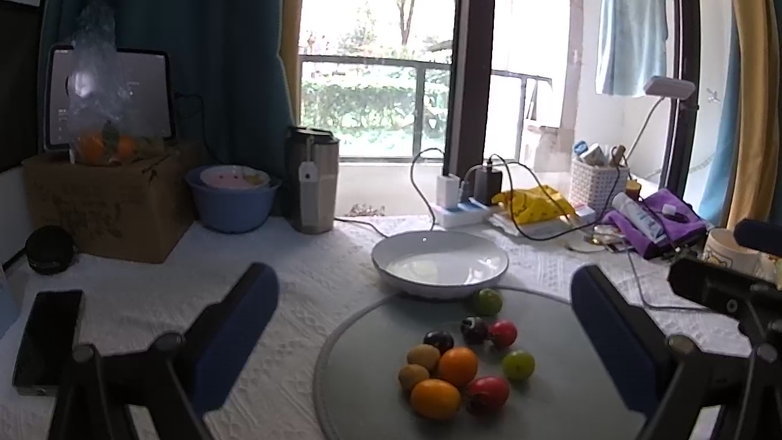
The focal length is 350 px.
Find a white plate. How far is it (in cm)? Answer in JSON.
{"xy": [447, 265], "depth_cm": 47.1}
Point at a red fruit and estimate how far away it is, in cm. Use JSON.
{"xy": [486, 395], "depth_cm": 22.2}
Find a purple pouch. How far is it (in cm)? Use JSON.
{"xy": [677, 232], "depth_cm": 49.9}
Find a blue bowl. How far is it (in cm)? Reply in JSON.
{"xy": [226, 210], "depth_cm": 47.0}
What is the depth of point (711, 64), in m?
1.461
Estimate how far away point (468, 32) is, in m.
0.689
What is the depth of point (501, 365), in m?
0.285
